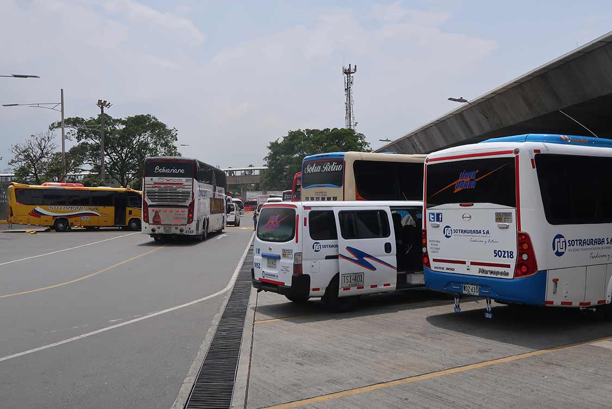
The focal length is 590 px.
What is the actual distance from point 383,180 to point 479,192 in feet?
31.9

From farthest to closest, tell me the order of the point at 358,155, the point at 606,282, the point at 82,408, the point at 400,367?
the point at 358,155 > the point at 606,282 > the point at 400,367 > the point at 82,408

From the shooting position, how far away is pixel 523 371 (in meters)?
6.88

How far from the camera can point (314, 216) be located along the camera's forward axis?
1078 centimetres

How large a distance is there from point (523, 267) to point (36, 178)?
189 feet

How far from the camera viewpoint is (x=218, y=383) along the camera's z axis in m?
6.74

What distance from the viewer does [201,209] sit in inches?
1211

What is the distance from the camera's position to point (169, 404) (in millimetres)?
5938

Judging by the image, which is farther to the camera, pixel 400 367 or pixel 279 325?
pixel 279 325

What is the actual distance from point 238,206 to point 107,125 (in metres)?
21.1

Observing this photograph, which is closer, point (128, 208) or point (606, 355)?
point (606, 355)

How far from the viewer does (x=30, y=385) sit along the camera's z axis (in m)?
6.60

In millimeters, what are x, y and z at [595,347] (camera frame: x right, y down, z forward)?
(3978, 1959, 8035)

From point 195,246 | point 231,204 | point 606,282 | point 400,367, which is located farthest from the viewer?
point 231,204

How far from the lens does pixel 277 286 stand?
1084cm

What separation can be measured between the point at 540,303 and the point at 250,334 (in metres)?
4.38

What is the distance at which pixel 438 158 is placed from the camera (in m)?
10.3

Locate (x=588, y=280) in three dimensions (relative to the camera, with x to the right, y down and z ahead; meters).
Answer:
(4.47, 1.20, 9.27)

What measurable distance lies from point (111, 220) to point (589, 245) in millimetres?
35715

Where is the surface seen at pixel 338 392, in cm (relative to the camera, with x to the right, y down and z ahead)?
(34, 197, 617)

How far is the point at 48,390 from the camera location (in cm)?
639

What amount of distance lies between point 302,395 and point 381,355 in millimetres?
1887

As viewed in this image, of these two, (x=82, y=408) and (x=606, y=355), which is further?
(x=606, y=355)
